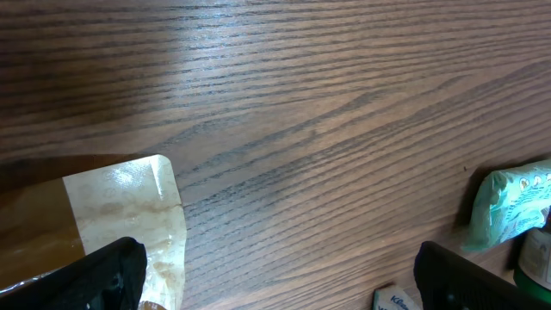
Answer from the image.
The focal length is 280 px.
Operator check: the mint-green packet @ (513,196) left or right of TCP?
right
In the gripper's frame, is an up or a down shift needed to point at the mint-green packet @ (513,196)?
down
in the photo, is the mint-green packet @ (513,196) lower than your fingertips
no
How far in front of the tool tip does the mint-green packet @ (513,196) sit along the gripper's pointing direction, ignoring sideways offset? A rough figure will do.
12 centimeters
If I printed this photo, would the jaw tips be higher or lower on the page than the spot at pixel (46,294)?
higher
